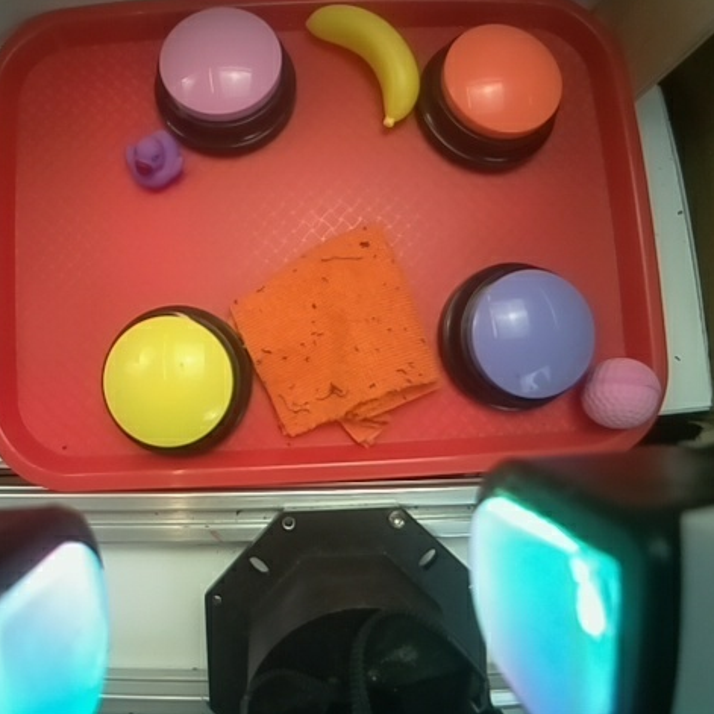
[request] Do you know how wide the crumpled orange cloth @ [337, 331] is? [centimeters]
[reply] 9.8 cm
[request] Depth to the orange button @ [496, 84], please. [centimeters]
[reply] 27.6 cm
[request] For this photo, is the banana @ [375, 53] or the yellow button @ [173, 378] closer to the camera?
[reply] the yellow button
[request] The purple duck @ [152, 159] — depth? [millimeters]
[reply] 295 mm
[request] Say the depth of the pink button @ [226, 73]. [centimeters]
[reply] 28.3 cm
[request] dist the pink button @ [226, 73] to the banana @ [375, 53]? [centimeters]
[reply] 9.1 cm
